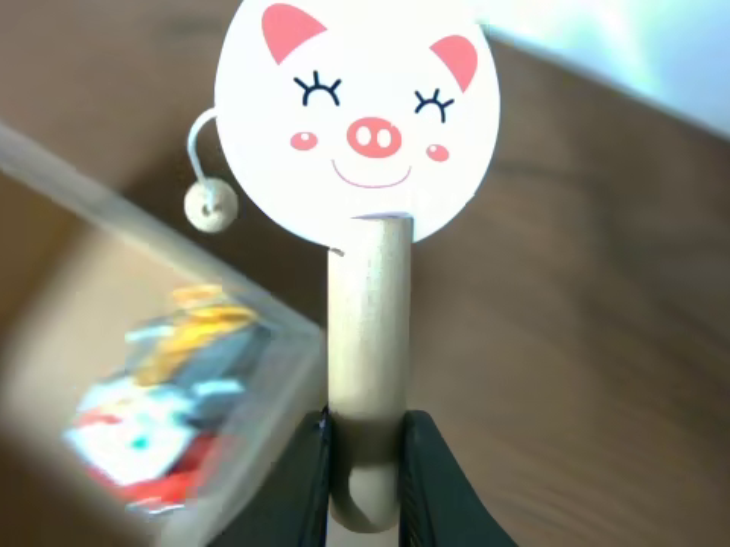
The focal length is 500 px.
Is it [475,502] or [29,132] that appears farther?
[29,132]

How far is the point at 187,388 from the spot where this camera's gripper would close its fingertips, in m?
0.122

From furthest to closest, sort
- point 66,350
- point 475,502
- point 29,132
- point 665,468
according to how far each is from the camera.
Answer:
point 29,132 → point 66,350 → point 665,468 → point 475,502

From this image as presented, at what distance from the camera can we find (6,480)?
267 mm

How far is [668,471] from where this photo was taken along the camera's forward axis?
24.2cm

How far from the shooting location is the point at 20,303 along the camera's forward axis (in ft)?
0.932

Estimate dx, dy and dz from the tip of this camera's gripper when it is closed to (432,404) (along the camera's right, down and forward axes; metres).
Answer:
(0.036, 0.035, 0.165)

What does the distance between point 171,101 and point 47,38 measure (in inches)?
4.42

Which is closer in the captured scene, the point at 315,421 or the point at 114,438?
the point at 315,421

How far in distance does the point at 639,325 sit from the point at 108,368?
0.292 meters

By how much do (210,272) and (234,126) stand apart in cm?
22.5

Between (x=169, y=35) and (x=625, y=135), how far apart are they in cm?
30.1

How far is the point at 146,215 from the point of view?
302 millimetres

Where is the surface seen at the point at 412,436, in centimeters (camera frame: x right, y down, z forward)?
(0.8, 2.8, 8.4)

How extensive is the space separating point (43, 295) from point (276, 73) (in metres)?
0.285

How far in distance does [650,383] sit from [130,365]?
25.0 cm

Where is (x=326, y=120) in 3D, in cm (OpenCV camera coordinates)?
(-0.6, -2.4, 7.7)

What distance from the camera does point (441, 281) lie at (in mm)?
276

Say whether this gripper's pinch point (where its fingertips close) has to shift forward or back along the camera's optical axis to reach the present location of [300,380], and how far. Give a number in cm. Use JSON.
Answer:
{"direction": "forward", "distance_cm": 8.1}

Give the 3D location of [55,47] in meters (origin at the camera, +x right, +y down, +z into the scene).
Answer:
(-0.217, -0.158, 0.341)

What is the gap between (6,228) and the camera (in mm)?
252

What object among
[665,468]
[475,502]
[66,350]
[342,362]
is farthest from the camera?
[66,350]

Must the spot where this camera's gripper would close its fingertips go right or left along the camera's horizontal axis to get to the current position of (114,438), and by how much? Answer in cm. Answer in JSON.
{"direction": "left", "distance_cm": 9.8}

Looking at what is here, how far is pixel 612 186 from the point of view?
28.0cm

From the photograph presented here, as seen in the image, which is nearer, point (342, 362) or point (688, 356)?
point (342, 362)

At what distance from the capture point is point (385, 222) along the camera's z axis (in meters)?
0.082

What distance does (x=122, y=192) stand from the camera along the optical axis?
30.8 cm
